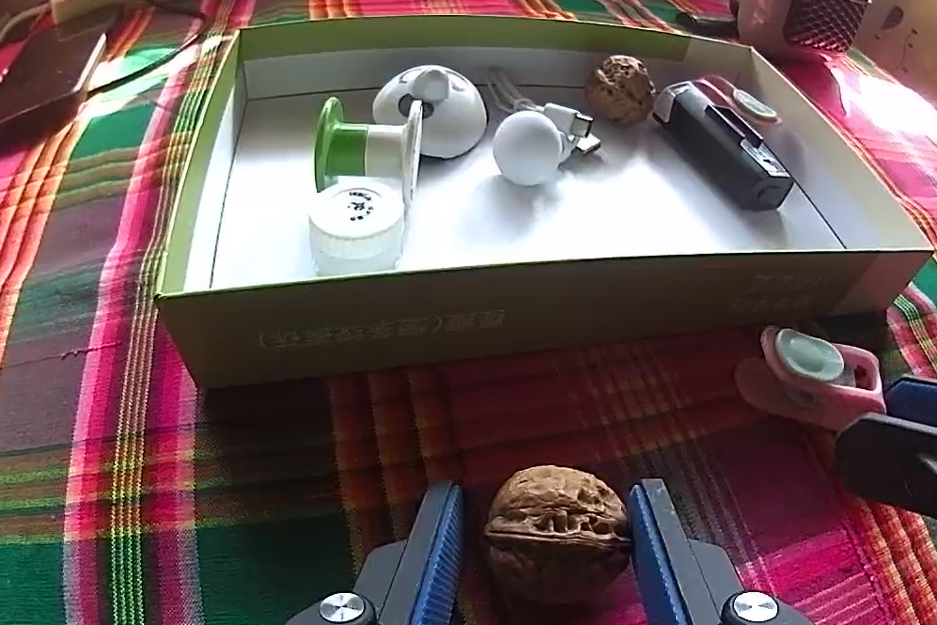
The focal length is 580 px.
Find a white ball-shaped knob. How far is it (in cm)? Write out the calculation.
Pixel: (529, 145)
Opposite edges: (499, 169), (556, 128)
Size in the image = sqrt((556 - 499)^2 + (169 - 128)^2) = 70 px
Physical size ≈ 2.4 cm
Depth = focal length * physical size / size in the image = 580 * 2.4 / 70 = 19.9 cm
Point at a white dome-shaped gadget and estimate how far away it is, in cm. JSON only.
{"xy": [456, 124], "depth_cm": 19.1}
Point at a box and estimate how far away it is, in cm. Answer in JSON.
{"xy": [581, 234], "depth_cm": 18.9}
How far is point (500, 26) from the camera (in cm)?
21.3
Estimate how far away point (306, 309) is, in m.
0.12
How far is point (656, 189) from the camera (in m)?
0.21
